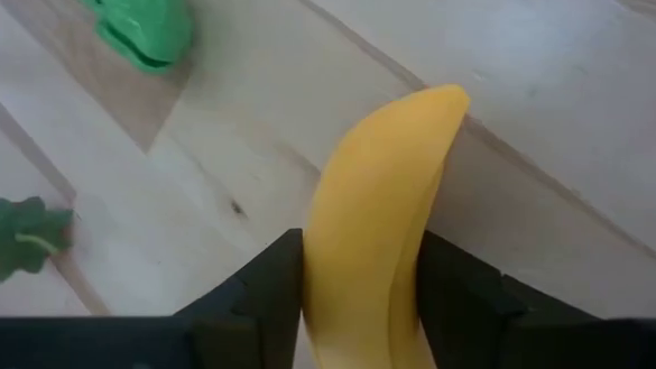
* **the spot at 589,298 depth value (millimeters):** 102
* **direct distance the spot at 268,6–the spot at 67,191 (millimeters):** 136
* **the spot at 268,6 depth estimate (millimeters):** 130
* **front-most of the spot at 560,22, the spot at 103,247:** spot at 560,22
